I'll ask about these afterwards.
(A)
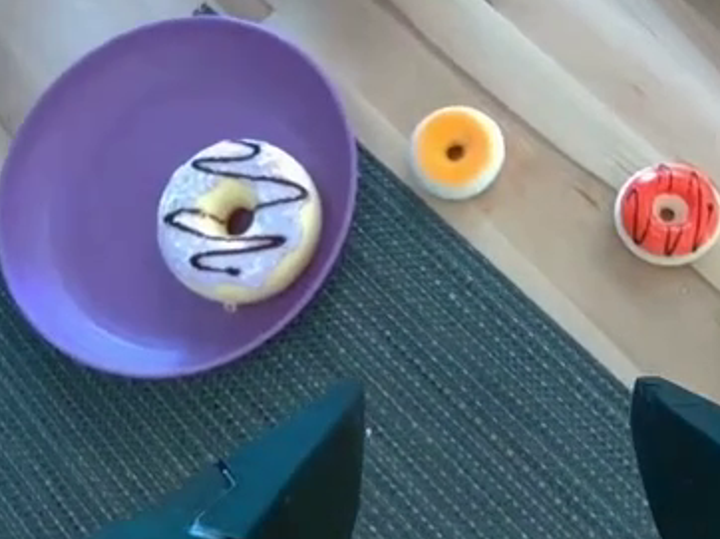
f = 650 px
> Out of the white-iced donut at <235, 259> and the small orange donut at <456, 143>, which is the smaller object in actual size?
The small orange donut
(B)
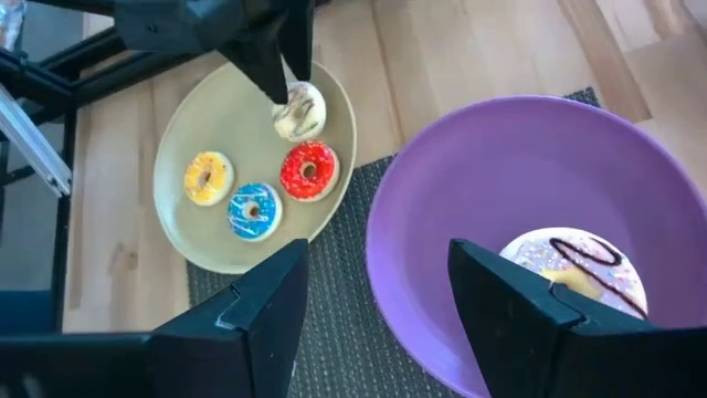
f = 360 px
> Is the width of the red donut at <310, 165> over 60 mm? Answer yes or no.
No
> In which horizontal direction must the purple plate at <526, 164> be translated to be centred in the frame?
Left
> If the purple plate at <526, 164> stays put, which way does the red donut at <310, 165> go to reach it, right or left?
Right
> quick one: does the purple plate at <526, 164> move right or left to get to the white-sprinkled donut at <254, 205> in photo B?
Left
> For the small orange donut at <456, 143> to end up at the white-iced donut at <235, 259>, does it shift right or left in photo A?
Left
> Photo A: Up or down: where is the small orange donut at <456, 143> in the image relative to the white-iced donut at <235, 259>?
Up
